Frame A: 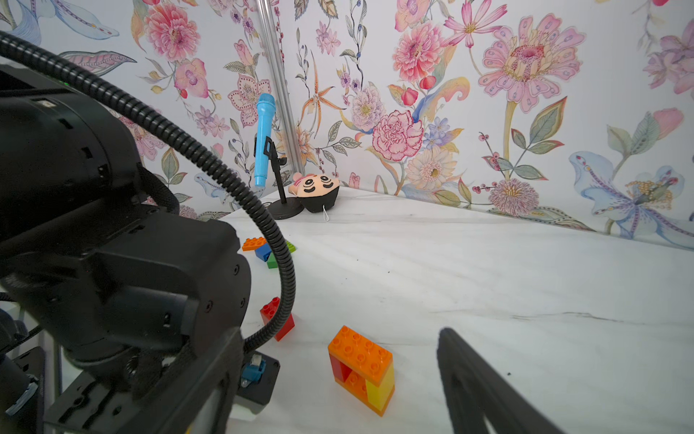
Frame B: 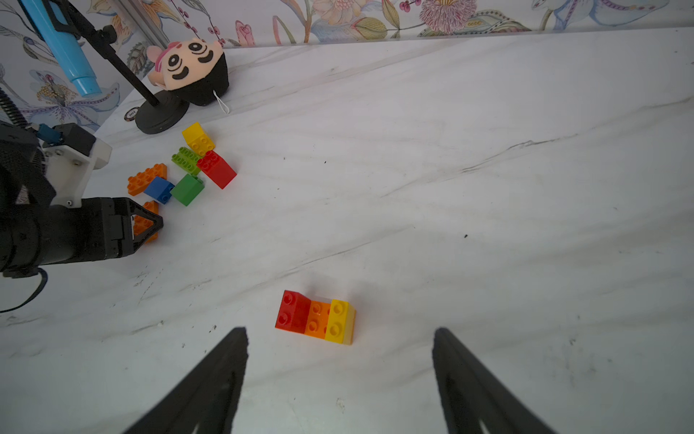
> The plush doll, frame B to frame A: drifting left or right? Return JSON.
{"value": "right"}
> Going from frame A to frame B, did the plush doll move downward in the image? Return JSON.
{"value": "no"}
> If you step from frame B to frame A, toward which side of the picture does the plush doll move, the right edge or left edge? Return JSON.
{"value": "right edge"}
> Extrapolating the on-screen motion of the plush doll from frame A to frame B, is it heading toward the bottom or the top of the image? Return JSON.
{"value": "the top"}
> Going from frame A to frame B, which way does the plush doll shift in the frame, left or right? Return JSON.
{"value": "left"}
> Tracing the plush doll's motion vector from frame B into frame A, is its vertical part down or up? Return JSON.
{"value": "down"}
